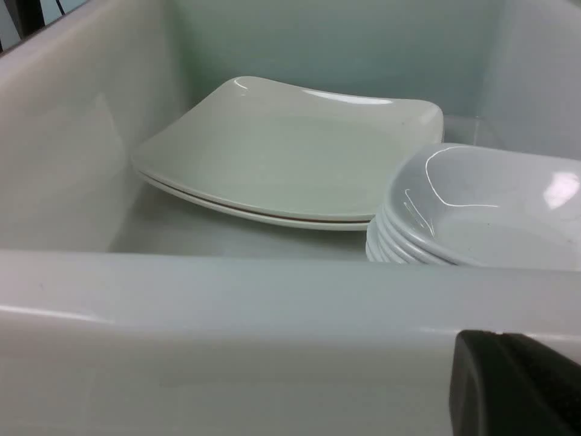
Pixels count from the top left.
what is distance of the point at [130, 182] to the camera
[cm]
approximately 44.9 centimetres
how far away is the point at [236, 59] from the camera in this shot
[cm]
approximately 60.6 centimetres
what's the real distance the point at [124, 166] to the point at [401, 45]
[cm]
approximately 32.2 centimetres
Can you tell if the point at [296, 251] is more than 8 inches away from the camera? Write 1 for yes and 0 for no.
1
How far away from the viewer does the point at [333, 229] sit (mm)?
approximately 384 millimetres
